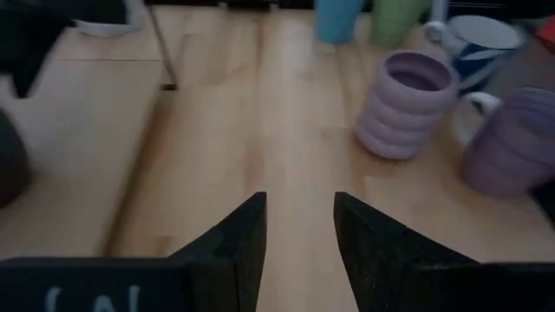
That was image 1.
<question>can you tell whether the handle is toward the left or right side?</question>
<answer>right</answer>
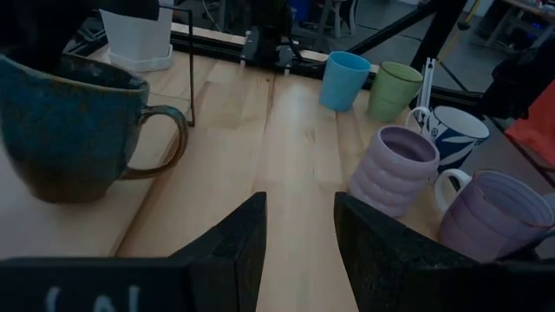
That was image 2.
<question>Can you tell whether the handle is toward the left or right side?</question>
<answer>left</answer>
